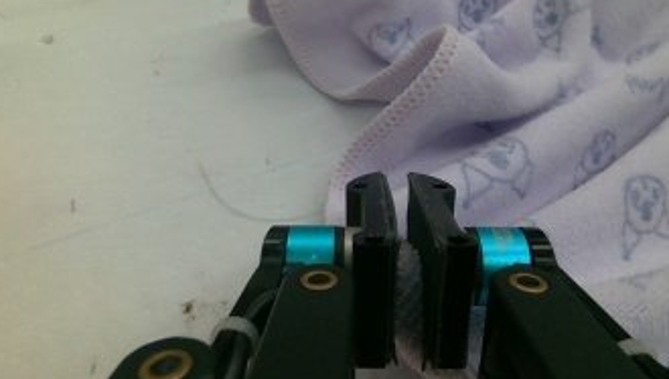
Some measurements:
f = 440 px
### What's farther from the viewpoint: point (167, 238) or the towel hem at (412, 290)?
Point (167, 238).

### hey which is further back, point (536, 274) or point (209, 201)
Point (209, 201).

### Estimate the distance that separates point (167, 238) and point (536, 274). A rough figure will do.
11 centimetres.

